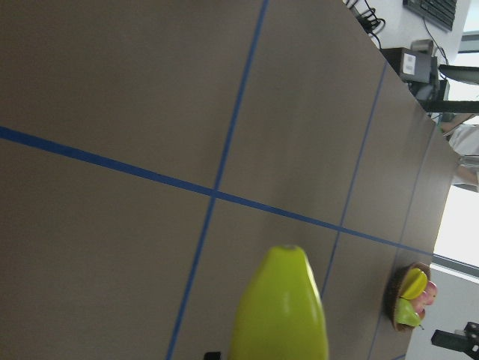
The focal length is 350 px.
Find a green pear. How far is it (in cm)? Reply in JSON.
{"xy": [406, 316], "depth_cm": 105.4}
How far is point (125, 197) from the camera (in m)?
0.401
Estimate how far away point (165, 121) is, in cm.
41.9
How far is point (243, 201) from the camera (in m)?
0.542
